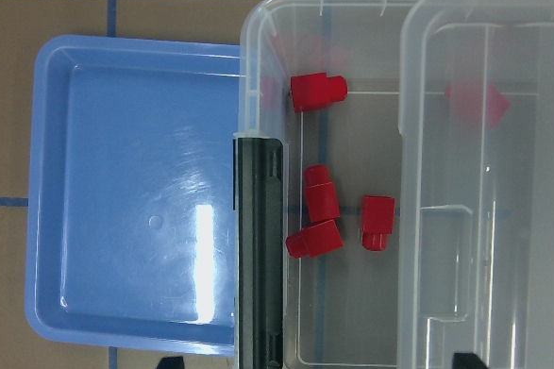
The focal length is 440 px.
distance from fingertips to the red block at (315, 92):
339 millimeters
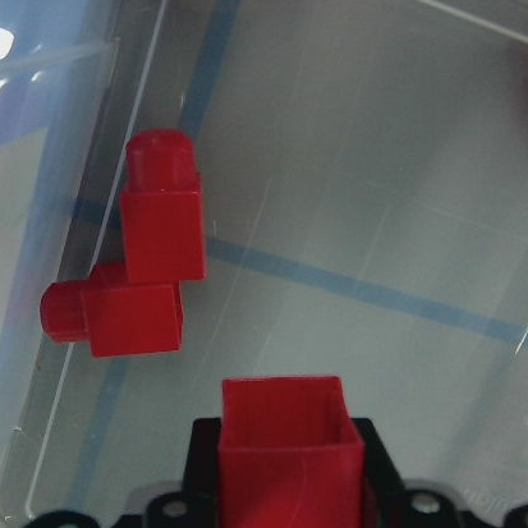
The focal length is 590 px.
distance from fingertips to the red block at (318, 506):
31 millimeters
